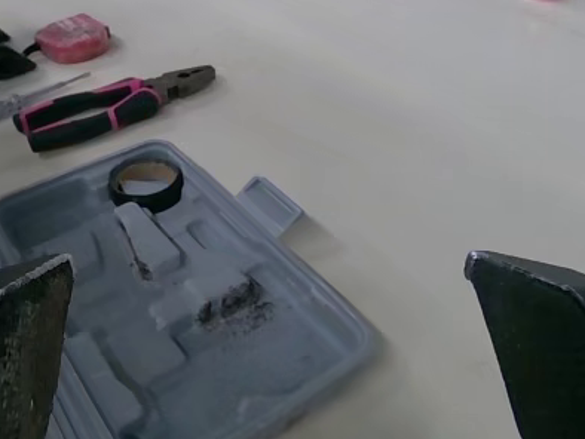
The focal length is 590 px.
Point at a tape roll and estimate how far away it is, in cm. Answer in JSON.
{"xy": [137, 178], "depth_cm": 35.5}
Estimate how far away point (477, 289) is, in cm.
10.0
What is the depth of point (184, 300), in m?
0.279
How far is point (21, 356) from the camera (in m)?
0.076
